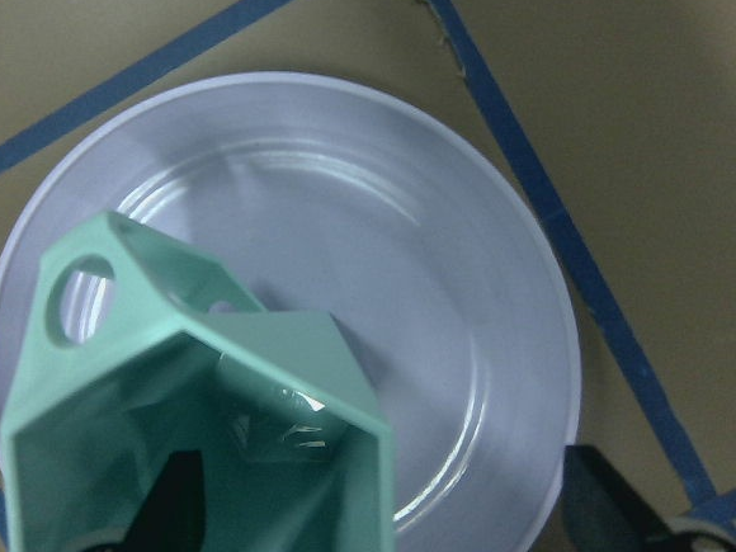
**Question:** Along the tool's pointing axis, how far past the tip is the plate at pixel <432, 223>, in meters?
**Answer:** The plate at pixel <432, 223> lies ahead of the gripper tips, along the gripper axis, by 0.049 meters.

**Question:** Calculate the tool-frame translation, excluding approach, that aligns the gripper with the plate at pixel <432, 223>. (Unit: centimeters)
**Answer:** To line the gripper up with the plate at pixel <432, 223> in its own frame, it should move 2.1 centimeters to the right and 6.1 centimeters up.

